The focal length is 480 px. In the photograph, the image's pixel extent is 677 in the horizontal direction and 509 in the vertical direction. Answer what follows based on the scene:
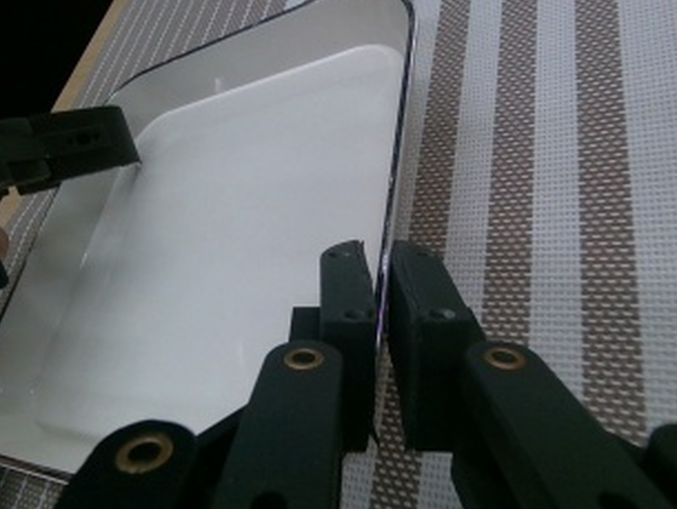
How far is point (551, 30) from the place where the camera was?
151 mm

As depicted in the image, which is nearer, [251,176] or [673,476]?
[673,476]

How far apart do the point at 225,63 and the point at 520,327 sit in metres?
0.153

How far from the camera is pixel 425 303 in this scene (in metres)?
0.078

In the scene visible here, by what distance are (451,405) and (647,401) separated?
0.051 metres

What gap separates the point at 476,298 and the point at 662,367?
4.2 cm

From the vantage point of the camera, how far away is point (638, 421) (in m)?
0.097

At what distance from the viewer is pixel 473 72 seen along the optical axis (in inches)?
6.20

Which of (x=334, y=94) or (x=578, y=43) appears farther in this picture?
(x=334, y=94)

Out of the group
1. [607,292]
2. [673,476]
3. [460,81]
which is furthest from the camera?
[460,81]

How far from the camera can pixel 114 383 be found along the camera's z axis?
0.537 feet

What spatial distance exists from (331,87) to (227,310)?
0.089 m

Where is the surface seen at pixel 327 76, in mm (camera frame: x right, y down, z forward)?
(-4, -67, 182)

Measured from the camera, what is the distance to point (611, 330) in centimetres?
10.6

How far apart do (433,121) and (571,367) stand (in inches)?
3.40

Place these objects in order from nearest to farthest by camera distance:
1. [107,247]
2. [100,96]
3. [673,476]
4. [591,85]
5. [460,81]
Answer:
[673,476], [591,85], [460,81], [107,247], [100,96]

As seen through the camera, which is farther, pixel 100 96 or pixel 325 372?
pixel 100 96

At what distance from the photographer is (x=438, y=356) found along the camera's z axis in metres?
0.074

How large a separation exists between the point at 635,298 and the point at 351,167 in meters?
0.090

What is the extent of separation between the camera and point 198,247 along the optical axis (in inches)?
6.87

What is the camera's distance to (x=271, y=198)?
169mm

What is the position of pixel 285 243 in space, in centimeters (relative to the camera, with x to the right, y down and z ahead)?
(-1.7, -0.4, 15.7)

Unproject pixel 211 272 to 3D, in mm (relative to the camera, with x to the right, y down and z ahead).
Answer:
(-44, 6, 167)
